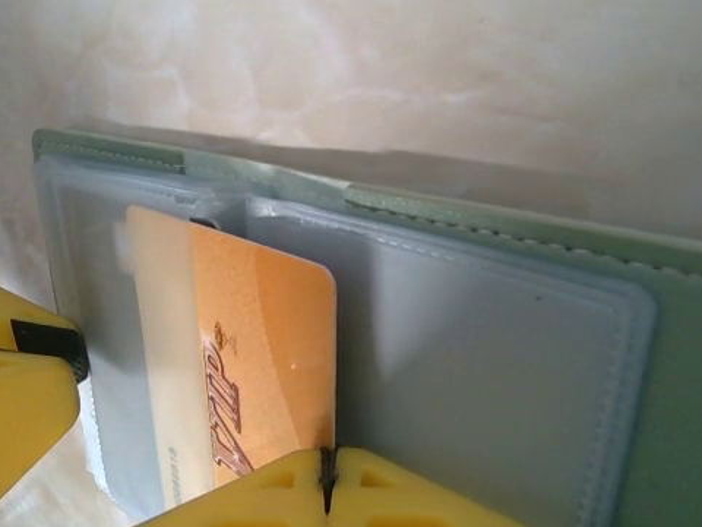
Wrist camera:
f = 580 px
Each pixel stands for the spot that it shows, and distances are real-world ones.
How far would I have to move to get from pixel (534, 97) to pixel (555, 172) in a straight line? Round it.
1 centimetre
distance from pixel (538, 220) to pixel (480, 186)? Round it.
1 centimetre
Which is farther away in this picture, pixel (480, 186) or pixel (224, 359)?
pixel (224, 359)
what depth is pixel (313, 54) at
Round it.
9 centimetres
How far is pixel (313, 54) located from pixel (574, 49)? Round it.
4 centimetres
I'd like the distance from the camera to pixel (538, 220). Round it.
7 centimetres
